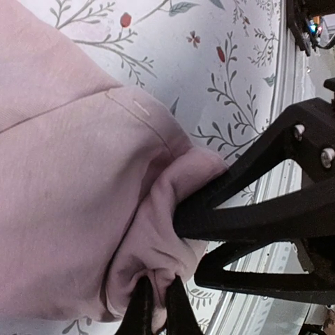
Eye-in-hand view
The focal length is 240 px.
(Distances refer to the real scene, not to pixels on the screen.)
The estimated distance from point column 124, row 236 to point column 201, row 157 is 43 millimetres.
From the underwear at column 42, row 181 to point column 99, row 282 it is 44 millimetres.
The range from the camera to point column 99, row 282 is 80 millimetres.
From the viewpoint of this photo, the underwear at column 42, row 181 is 62 millimetres away.
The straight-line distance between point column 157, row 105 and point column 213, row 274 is 84 millimetres.
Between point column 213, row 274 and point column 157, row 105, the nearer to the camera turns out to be point column 157, row 105.
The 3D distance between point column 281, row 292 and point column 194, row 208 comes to 58 millimetres.
